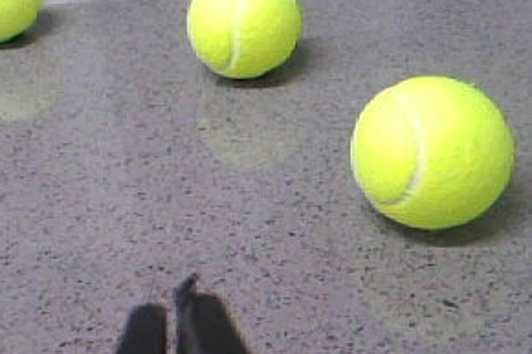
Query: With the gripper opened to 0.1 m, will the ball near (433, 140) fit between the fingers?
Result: Yes.
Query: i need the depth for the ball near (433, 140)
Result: I'd say 14.4 in.
